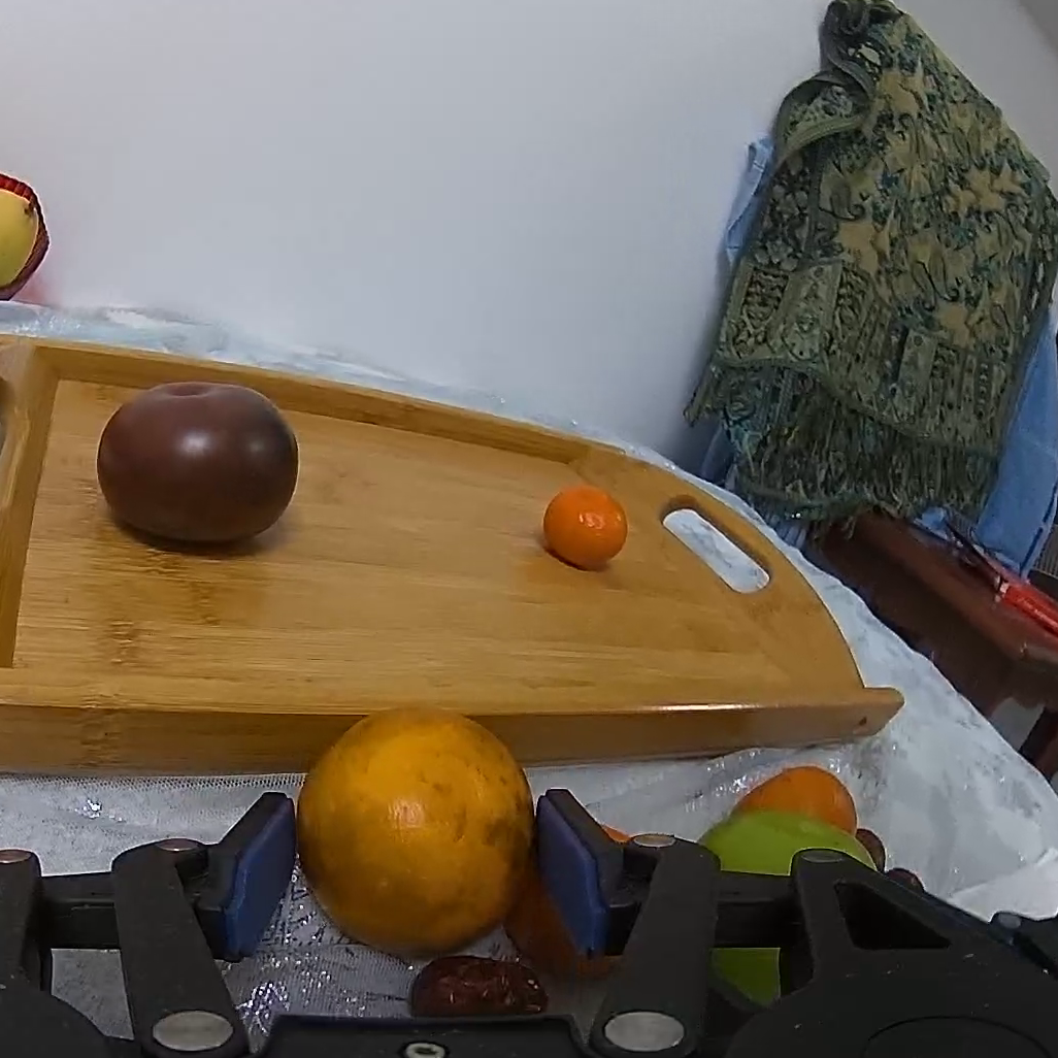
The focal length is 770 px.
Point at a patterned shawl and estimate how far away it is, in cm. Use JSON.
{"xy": [888, 304], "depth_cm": 74.6}
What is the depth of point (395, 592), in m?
0.265
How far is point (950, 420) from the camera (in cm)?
84.4
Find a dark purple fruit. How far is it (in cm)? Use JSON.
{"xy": [195, 463], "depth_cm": 22.2}
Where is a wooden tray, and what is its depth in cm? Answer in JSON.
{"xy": [63, 645], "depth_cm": 18.5}
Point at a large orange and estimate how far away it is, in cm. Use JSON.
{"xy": [412, 817], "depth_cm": 13.3}
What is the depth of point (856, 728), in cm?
29.2
